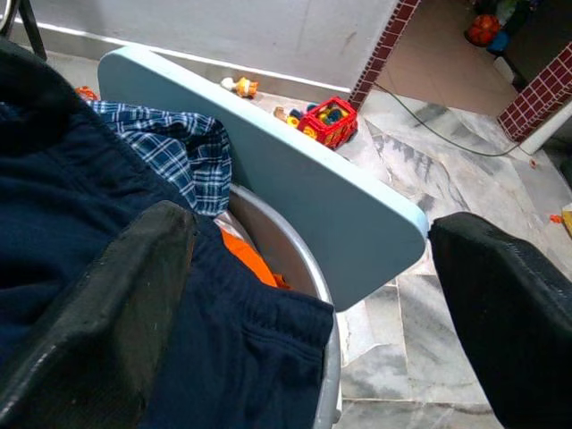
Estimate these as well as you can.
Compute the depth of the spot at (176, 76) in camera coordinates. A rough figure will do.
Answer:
32 cm
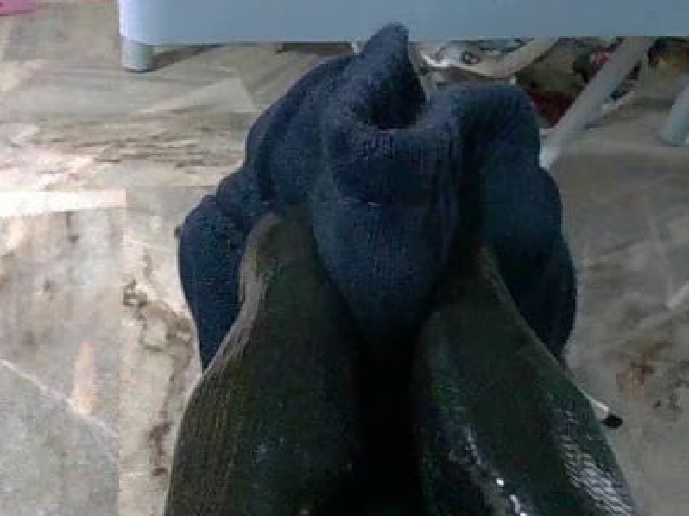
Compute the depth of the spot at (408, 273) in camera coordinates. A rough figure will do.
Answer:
7 cm
